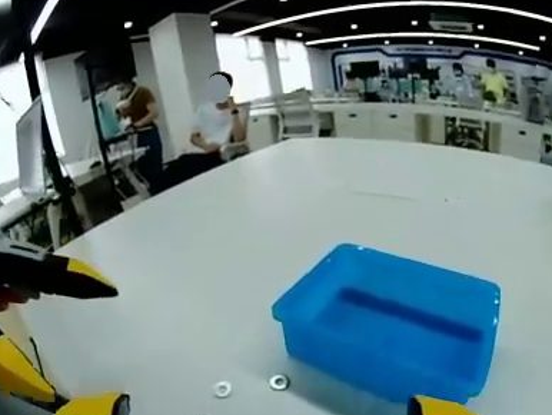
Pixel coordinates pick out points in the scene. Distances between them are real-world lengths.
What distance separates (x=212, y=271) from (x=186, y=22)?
4.272 meters

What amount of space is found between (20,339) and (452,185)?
32.34 inches

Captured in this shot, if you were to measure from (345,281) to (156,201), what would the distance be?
22.38 inches

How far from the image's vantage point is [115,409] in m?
0.100

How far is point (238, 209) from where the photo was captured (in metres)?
0.571

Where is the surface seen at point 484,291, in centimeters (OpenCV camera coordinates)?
(17.8, 6.3, 20.6)

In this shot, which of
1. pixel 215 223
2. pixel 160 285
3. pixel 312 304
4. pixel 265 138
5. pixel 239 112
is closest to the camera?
pixel 312 304

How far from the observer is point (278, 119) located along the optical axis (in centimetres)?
319.1

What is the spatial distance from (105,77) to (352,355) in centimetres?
197.1

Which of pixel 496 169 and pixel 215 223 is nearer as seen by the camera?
pixel 215 223

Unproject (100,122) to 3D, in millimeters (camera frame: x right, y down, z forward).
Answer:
(-1072, -572, 1614)

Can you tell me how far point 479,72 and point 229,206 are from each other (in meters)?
5.255

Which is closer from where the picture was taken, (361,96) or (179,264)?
(179,264)

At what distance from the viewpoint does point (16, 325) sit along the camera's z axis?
0.986 ft

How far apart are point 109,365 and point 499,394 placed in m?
0.355

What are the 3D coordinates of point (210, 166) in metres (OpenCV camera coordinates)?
(-0.481, -0.311, 2.216)

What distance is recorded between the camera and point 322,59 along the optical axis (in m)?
6.411

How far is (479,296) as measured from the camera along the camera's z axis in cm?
20.9

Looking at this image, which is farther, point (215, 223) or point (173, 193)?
point (173, 193)

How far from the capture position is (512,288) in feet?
0.857

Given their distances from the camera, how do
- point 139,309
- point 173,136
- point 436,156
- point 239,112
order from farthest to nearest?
point 173,136 > point 239,112 > point 436,156 > point 139,309

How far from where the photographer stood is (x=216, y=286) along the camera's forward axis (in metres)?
0.344

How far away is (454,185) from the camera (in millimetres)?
576
